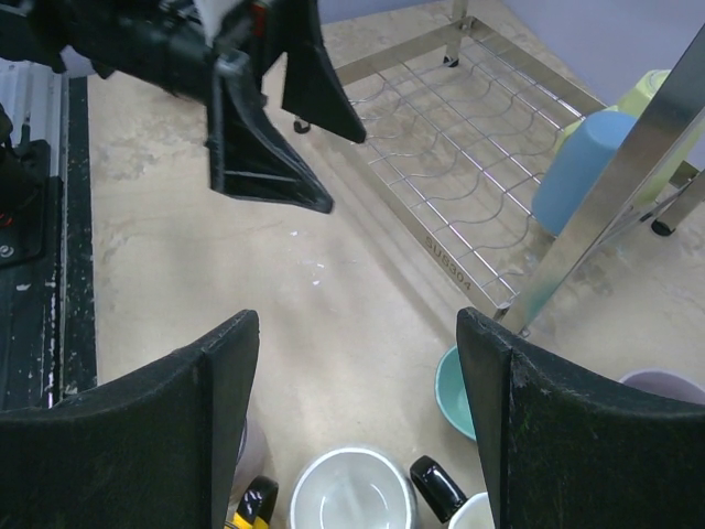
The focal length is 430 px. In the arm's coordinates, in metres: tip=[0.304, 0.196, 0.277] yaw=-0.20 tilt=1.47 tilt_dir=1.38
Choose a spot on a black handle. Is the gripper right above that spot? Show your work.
Black handle: at (444, 496)
Where the gripper would land: (365, 456)
Gap right in the picture ≈ 0.050 m
Gap up in the picture ≈ -0.040 m
Picture right, in the arm's axes = (cos(yaw), sin(yaw)) = (cos(-0.20), sin(-0.20)) = (0.980, -0.199)
Picture up, in the arm's axes = (-sin(yaw), cos(yaw)) = (0.199, 0.980)
Move = gap right * picture right + gap up * picture up = 0.050 * (0.980, -0.199) + (-0.040) * (0.199, 0.980) = (0.041, -0.049) m
Target = tip + move = (0.304, 0.196) + (0.041, -0.049) = (0.345, 0.147) m
Length of the move = sqrt(0.041^2 + (-0.049)^2) = 0.064 m
Lined up (within 0.02 m)? 0.064 >= 0.02, so no
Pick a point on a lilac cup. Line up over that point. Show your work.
Lilac cup: at (662, 382)
Where the gripper would land: (365, 456)
Gap right in the picture ≈ 0.227 m
Gap up in the picture ≈ 0.038 m
Picture right, in the arm's axes = (cos(yaw), sin(yaw)) = (cos(-0.20), sin(-0.20)) = (0.980, -0.199)
Picture up, in the arm's axes = (-sin(yaw), cos(yaw)) = (0.199, 0.980)
Move = gap right * picture right + gap up * picture up = 0.227 * (0.980, -0.199) + 0.038 * (0.199, 0.980) = (0.230, -0.008) m
Target = tip + move = (0.304, 0.196) + (0.230, -0.008) = (0.534, 0.188) m
Length of the move = sqrt(0.230^2 + (-0.008)^2) = 0.230 m
Already lined up (within 0.02 m)? 0.230 >= 0.02, so no
